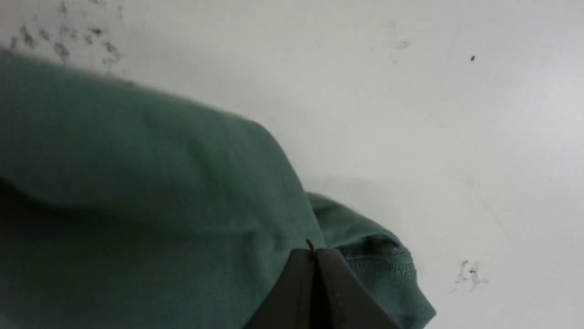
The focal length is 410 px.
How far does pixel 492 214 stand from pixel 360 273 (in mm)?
61

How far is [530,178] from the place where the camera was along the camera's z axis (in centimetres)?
17.1

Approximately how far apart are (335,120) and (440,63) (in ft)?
0.15

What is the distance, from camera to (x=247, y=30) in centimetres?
16.0

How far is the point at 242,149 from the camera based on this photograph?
16.5 cm

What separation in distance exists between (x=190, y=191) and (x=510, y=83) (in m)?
0.13

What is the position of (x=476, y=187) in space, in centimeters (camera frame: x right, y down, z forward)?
(7.3, 0.6, 17.3)

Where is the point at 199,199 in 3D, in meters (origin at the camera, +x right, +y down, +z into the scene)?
(-0.042, 0.011, 0.169)

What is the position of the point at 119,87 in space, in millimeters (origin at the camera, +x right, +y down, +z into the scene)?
(-71, -33, 162)

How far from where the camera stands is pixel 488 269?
0.18 meters

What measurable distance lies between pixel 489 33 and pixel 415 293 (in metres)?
0.11

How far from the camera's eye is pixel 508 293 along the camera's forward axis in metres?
0.19

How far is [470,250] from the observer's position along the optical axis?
18.1 centimetres

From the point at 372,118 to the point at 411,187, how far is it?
0.03 m

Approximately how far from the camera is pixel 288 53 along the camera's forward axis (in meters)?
0.16

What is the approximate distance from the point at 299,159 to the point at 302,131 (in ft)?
0.04

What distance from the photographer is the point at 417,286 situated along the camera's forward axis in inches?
7.09

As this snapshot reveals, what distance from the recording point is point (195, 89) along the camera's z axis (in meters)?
0.17
